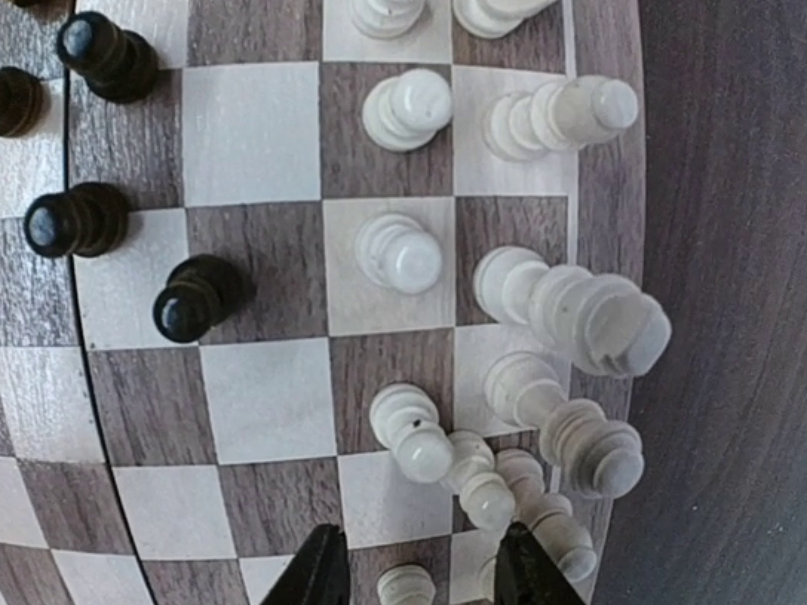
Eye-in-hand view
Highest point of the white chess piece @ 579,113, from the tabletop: 67 millimetres
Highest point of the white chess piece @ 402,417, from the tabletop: 52 millimetres
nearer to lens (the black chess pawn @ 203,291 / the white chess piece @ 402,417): the black chess pawn
